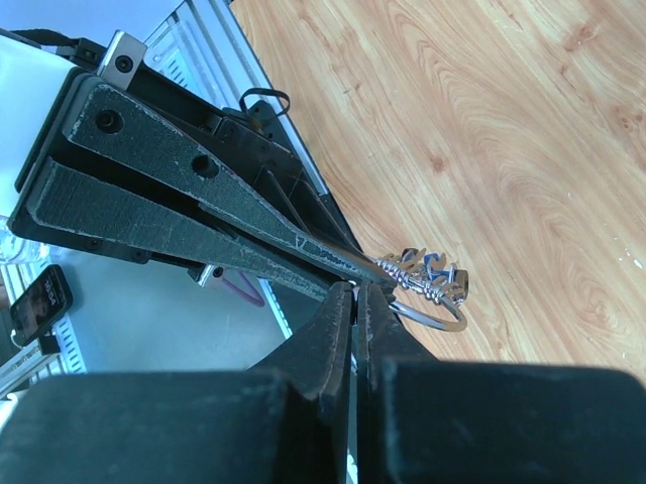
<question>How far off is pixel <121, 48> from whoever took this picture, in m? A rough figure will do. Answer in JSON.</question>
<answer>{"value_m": 0.15}</answer>
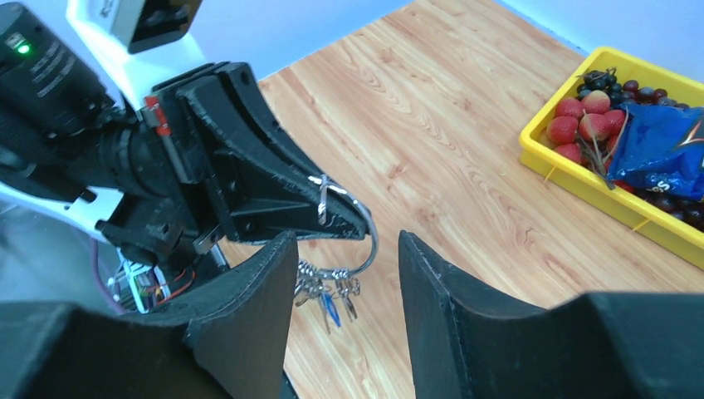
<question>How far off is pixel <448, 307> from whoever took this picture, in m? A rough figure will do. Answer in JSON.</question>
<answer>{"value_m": 0.07}</answer>
